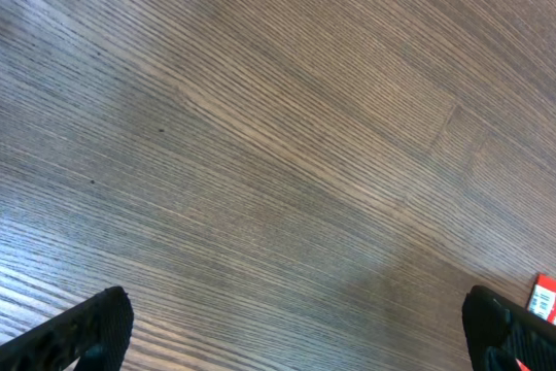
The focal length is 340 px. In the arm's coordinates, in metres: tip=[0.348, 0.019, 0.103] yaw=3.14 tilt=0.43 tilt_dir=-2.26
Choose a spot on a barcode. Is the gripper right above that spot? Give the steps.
Barcode: pixel (542, 303)
Where the gripper would land: (245, 215)
Error right in the image ≈ 0.262 m
Error up in the image ≈ -0.094 m
Image right, in the arm's axes = (cos(yaw), sin(yaw)) = (cos(3.14), sin(3.14)) = (-1.000, 0.002)
Image up, in the arm's axes = (-sin(yaw), cos(yaw)) = (-0.002, -1.000)
Move = error right × image right + error up × image up = 0.262 × (-1.000, 0.002) + (-0.094) × (-0.002, -1.000) = (-0.262, 0.095) m
Target = tip + move = (0.348, 0.019) + (-0.262, 0.095) = (0.086, 0.114) m
Distance to move = √((-0.262)² + 0.095²) = 0.279 m
Lined up (within 0.02 m)? 0.279 ≥ 0.02, so no
